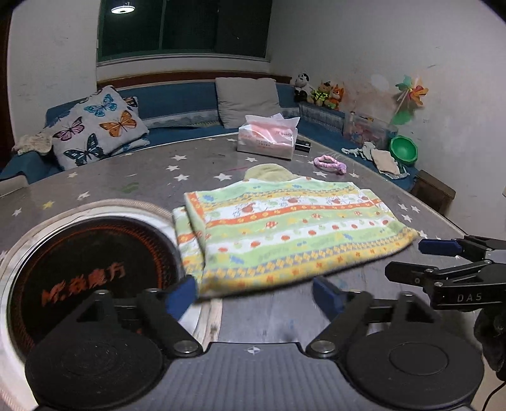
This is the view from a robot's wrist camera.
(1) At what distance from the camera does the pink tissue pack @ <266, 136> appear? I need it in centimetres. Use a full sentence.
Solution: Along the camera's viewing axis, the pink tissue pack @ <266, 136> is 48.3 cm out.
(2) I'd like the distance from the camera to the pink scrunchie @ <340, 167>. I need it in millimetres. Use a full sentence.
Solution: Measured from the camera, the pink scrunchie @ <340, 167> is 467 mm away.
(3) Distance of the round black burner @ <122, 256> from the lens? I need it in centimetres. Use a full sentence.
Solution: The round black burner @ <122, 256> lies at roughly 24.0 cm from the camera.
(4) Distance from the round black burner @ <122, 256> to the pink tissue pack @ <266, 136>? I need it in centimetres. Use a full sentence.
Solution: The Euclidean distance from the pink tissue pack @ <266, 136> to the round black burner @ <122, 256> measures 37.4 cm.
